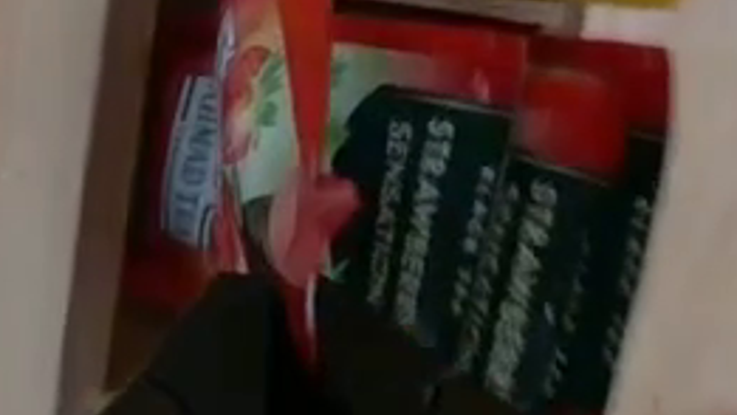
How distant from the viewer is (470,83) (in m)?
0.15

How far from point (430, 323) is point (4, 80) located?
0.10m

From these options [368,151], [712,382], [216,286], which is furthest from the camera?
[712,382]

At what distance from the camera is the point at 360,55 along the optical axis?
15.0 cm

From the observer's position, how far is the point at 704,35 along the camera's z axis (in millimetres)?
220

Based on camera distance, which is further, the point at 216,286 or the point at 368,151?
the point at 368,151

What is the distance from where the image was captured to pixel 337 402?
0.249 ft

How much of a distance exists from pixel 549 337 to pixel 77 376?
0.11 meters

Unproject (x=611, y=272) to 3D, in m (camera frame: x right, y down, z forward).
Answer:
(0.033, 0.009, 0.141)

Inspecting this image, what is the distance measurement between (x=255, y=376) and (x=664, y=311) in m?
0.18

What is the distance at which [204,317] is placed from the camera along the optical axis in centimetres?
8.8

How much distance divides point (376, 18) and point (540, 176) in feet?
0.12

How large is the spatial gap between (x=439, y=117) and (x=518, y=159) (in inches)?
0.52

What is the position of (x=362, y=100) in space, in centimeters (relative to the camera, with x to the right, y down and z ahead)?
(-0.1, -1.7, 15.0)

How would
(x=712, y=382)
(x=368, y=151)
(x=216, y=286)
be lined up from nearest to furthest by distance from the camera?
1. (x=216, y=286)
2. (x=368, y=151)
3. (x=712, y=382)

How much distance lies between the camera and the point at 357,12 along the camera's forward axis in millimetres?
152

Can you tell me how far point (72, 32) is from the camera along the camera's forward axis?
186 mm

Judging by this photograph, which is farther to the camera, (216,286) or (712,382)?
(712,382)

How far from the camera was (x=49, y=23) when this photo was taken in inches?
7.24

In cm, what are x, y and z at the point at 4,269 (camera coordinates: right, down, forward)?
(-8.1, 1.4, 19.5)

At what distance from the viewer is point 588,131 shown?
0.14 metres

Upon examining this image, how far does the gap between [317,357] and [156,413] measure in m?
0.02
